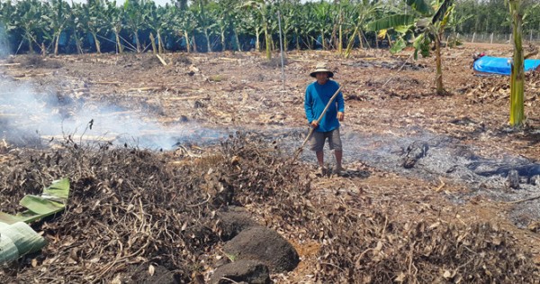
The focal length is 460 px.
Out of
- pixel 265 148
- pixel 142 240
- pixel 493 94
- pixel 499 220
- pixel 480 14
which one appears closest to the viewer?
pixel 142 240

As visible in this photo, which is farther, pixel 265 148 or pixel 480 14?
pixel 480 14

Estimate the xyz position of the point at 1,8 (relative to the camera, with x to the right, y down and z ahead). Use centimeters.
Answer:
(-1451, -719, 2491)

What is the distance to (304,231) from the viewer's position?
4.82m

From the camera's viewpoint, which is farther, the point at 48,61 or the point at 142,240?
the point at 48,61

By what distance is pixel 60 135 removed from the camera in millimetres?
8578

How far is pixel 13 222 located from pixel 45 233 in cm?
28

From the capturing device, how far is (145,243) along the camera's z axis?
3.90m

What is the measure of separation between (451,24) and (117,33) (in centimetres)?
1804

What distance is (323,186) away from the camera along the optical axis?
6.01m

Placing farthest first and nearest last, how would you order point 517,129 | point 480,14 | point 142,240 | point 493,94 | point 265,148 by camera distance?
point 480,14 → point 493,94 → point 517,129 → point 265,148 → point 142,240

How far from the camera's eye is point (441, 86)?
13.0 meters

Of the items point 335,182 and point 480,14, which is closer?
point 335,182

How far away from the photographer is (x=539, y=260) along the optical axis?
13.5ft

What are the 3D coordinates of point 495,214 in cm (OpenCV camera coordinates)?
(252, 81, 516)

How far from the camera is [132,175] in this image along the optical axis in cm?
488

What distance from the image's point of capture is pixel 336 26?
85.3 ft

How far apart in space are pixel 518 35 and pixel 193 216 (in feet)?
25.5

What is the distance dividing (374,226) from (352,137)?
500 centimetres

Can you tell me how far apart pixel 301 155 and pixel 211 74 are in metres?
10.7

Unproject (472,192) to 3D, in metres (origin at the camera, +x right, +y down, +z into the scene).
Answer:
(2.58, 0.64, 5.87)

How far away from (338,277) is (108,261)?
1.89m

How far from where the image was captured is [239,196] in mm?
5480
